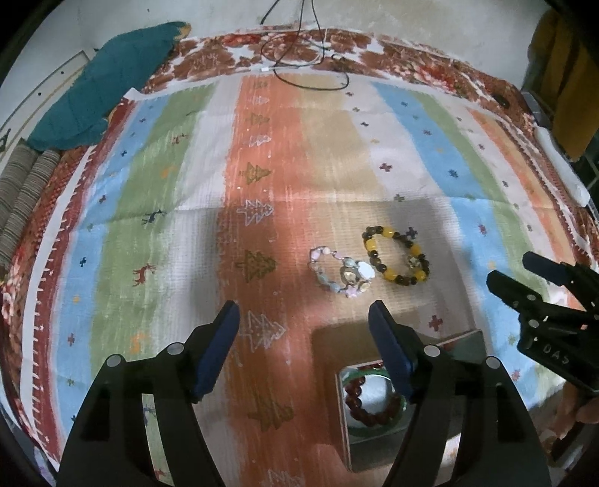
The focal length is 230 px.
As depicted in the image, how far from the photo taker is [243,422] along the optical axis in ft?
0.522

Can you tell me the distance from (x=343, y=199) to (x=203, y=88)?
17.23 inches

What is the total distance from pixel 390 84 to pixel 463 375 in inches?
26.08

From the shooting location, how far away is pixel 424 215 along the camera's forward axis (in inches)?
11.04

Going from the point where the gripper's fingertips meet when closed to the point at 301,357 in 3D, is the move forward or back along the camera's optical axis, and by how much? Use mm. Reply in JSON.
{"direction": "forward", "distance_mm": 65}

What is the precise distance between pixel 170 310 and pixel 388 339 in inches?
8.30

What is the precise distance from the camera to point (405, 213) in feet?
0.921

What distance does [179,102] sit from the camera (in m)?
0.384

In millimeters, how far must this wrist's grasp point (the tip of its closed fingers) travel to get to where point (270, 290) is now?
98

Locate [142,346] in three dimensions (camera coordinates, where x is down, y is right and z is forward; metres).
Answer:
(0.105, -0.169, 0.182)

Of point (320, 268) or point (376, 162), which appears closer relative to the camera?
point (320, 268)

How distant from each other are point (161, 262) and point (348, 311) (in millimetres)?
212

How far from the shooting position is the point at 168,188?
0.900 ft

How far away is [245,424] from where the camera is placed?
0.520 feet

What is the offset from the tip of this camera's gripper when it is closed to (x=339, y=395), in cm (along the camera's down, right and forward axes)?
(6.7, 2.5, 0.3)

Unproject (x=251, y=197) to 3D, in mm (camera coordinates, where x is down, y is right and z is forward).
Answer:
(-60, -63, 273)

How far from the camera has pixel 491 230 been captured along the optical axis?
0.282 metres

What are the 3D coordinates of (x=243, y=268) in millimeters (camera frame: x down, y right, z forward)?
(22, -62, 231)

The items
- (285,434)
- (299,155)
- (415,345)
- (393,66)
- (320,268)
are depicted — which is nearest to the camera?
(415,345)

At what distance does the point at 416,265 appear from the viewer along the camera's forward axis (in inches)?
9.80

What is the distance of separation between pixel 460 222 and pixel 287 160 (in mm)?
268

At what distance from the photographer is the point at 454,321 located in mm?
219

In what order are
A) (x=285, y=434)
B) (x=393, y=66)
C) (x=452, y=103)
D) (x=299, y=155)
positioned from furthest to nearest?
1. (x=393, y=66)
2. (x=452, y=103)
3. (x=299, y=155)
4. (x=285, y=434)

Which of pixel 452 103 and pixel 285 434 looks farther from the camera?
pixel 452 103

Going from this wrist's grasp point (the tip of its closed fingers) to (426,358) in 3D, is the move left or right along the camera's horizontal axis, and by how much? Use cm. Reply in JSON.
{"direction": "right", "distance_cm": 4.5}

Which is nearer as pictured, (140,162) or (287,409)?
(287,409)

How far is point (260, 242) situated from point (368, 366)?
16.5 centimetres
